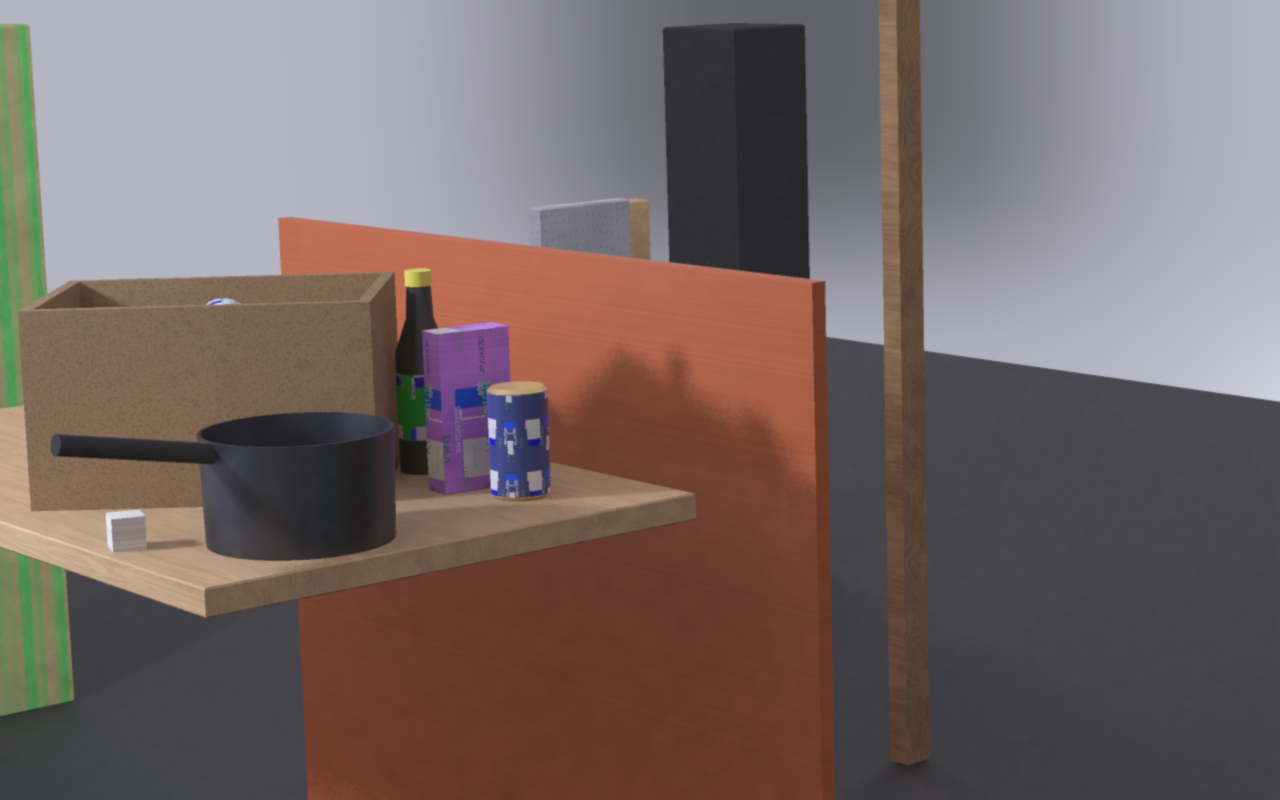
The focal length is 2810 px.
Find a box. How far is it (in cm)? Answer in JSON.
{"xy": [461, 402], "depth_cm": 307.5}
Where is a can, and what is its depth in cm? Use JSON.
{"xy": [519, 441], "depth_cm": 301.7}
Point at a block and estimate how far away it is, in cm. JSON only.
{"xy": [126, 531], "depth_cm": 284.3}
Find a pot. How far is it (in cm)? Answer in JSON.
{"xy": [279, 482], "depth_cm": 276.6}
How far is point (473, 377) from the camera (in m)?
3.079
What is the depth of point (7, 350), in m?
4.867
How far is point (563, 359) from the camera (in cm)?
348.7
